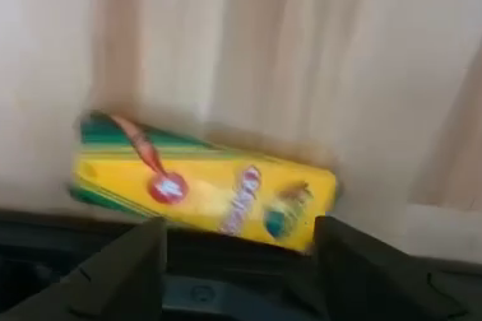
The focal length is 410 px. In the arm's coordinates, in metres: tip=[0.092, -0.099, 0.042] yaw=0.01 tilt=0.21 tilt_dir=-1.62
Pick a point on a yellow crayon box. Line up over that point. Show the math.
Yellow crayon box: at (249, 195)
Spot straight below the gripper: (235, 130)
Gap right in the picture ≈ 0.006 m
Gap up in the picture ≈ -0.023 m
Picture right, in the arm's axes = (cos(yaw), sin(yaw)) = (cos(0.01), sin(0.01)) = (1.000, 0.010)
Picture up, in the arm's axes = (-sin(yaw), cos(yaw)) = (-0.010, 1.000)
Move = gap right · picture right + gap up · picture up = 0.006 · (1.000, 0.010) + (-0.023) · (-0.010, 1.000) = (0.006, -0.023) m
New position = tip + move = (0.092, -0.099) + (0.006, -0.023) = (0.098, -0.122) m
Distance to move = √(0.006² + (-0.023)²) = 0.024 m
Lined up to begin with (within 0.02 m)? 0.024 ≥ 0.02, so no
